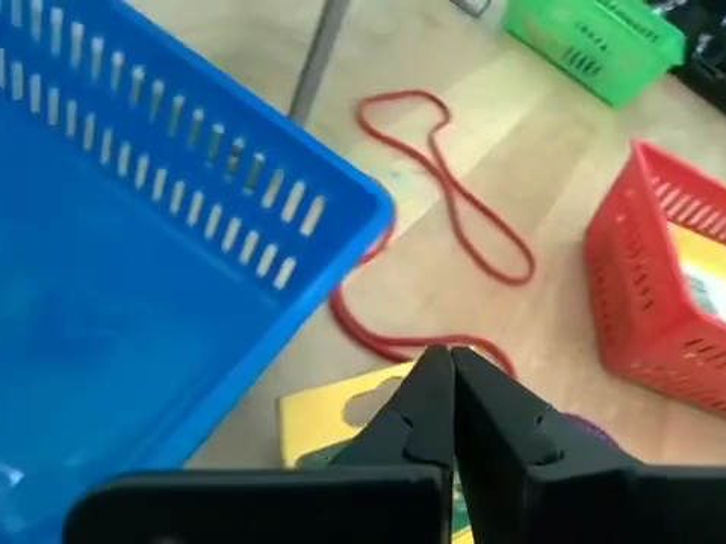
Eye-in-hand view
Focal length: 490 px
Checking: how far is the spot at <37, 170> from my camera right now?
160 mm
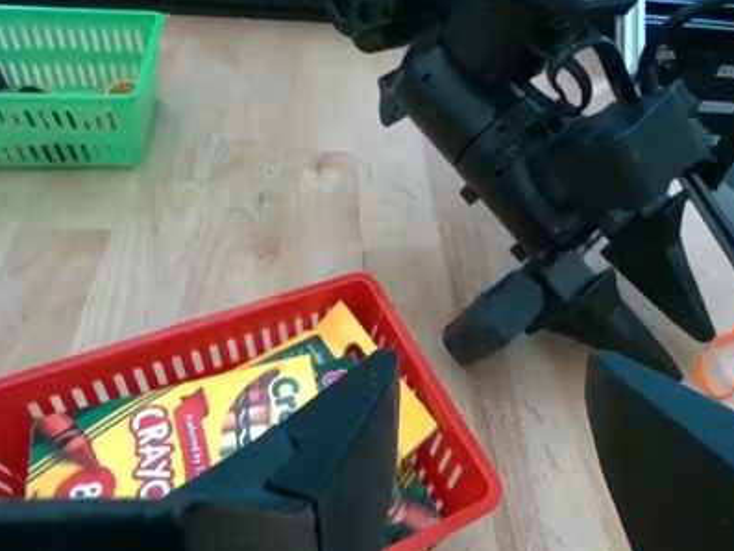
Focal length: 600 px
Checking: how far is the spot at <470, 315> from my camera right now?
267 mm
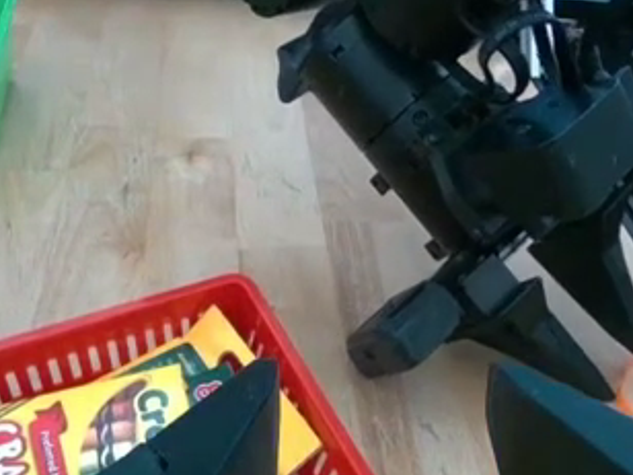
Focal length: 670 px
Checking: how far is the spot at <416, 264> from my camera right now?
354 mm
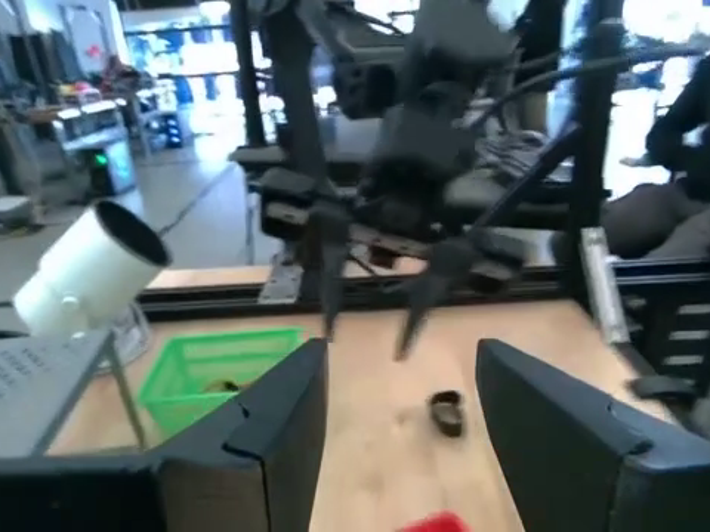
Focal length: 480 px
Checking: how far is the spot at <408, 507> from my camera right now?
383 mm
